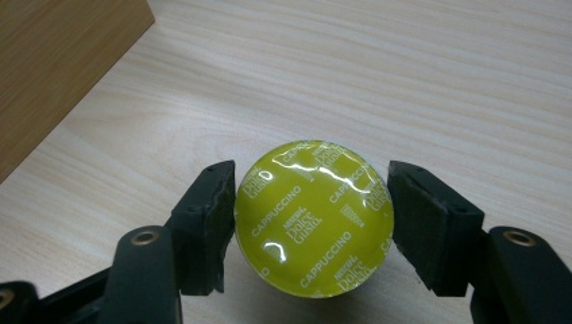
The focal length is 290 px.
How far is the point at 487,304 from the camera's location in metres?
0.06

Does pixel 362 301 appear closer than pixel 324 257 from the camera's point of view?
No

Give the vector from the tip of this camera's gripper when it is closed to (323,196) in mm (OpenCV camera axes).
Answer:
(2, 3, -29)

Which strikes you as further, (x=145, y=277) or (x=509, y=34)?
(x=509, y=34)

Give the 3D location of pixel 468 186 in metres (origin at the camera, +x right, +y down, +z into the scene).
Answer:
(0.086, 0.012, 0.136)

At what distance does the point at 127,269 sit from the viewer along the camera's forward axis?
54mm

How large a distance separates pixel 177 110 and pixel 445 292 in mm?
148

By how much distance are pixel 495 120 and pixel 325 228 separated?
0.431 feet

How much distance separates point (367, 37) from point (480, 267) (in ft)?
0.53

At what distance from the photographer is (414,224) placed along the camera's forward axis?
0.08 metres

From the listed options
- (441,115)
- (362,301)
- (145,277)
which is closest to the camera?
(145,277)

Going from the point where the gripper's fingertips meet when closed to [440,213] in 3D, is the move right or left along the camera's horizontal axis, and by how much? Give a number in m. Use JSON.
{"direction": "right", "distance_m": 0.027}

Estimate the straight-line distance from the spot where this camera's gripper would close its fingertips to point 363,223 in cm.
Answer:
3.6

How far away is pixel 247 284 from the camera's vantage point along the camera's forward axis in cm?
11.8

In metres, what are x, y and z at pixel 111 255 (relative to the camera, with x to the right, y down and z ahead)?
(-0.075, 0.041, 0.126)

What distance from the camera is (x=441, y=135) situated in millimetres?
150

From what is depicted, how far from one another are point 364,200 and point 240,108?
0.333 feet

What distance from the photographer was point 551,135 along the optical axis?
149 millimetres

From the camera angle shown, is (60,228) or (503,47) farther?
(503,47)

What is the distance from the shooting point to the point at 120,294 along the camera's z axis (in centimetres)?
4.8

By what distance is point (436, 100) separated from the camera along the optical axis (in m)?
0.16

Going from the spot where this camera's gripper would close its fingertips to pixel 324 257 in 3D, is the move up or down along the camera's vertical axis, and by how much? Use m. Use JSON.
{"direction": "down", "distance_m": 0.019}

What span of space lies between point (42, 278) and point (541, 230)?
214 millimetres

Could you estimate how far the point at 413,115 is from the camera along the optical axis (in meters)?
0.16

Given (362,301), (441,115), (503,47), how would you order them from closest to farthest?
(362,301) → (441,115) → (503,47)

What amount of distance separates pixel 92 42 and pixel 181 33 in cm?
5.3

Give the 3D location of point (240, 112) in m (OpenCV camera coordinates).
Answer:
(-0.025, -0.027, 0.161)
